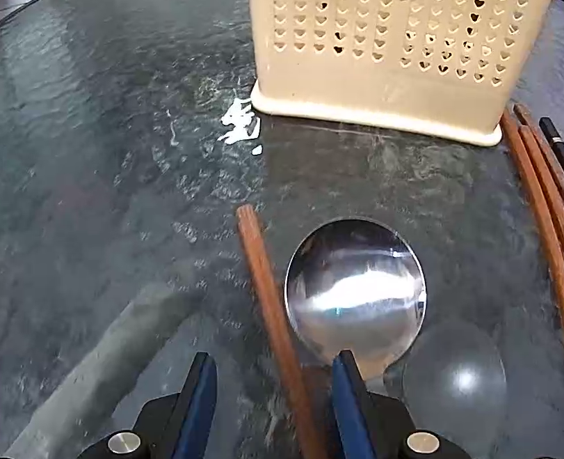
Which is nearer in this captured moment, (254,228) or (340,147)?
(254,228)

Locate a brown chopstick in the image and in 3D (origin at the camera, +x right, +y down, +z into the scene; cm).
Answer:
(278, 315), at (-0.1, 2.8, 13.9)

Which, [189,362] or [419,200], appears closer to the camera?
[189,362]

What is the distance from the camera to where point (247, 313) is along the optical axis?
0.142 meters

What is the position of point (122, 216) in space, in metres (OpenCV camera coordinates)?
(-0.066, -0.006, 0.169)

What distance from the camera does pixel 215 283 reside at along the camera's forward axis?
0.491 ft

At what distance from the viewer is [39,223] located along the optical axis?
0.167 metres

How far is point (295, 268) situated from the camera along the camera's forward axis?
0.132 metres

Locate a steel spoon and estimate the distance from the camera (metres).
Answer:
(355, 291), 0.124 metres

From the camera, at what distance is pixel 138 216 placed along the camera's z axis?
16.9 centimetres

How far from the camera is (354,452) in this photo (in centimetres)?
8.2

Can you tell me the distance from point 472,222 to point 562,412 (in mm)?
87

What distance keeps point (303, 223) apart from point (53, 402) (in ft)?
0.372

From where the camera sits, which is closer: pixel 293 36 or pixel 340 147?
pixel 293 36

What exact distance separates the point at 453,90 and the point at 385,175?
54 mm

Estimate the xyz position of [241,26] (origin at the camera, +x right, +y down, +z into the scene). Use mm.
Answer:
(-29, -148, 285)

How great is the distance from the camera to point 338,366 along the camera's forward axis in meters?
0.107

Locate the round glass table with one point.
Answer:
(54, 147)

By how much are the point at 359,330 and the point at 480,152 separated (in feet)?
0.427

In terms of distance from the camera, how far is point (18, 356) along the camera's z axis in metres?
0.128
